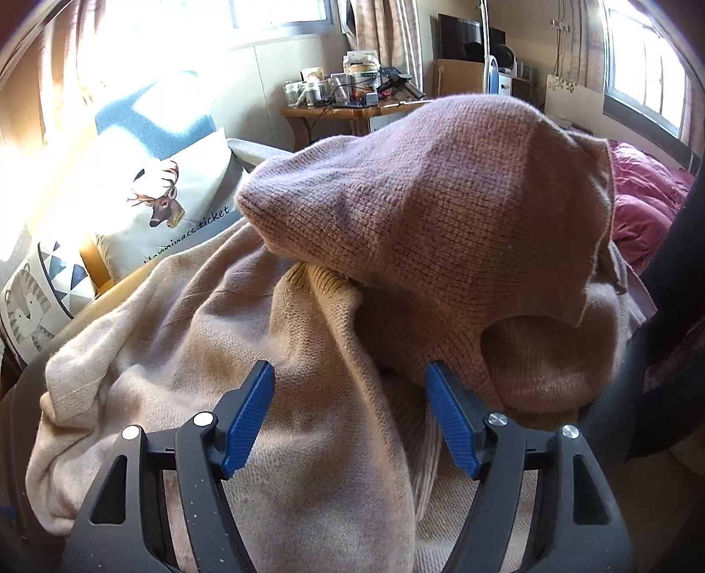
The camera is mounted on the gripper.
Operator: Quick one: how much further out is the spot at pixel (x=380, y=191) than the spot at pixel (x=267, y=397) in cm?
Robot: 2.0 centimeters
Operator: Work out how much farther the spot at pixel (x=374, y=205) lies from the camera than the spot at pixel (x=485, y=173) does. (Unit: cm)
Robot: 2.8 centimeters
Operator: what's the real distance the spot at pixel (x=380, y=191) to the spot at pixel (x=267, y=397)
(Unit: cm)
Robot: 11.1 centimeters
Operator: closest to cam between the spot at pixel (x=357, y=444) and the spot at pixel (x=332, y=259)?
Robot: The spot at pixel (x=357, y=444)
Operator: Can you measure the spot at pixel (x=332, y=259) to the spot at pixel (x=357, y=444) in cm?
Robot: 9.7 centimeters
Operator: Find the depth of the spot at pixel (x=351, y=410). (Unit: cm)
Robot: 12.8 centimeters
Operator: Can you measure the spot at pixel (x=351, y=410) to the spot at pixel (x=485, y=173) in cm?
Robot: 13.0 centimeters
